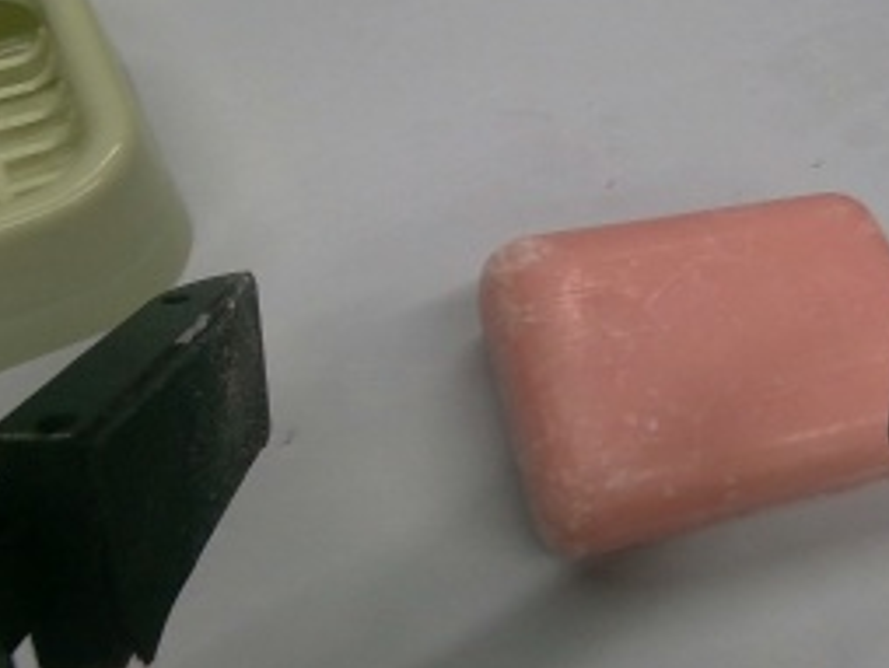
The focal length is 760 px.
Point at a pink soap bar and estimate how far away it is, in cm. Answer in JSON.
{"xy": [698, 330], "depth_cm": 12.2}
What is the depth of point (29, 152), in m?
0.145
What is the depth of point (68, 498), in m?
0.061
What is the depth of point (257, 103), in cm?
17.8
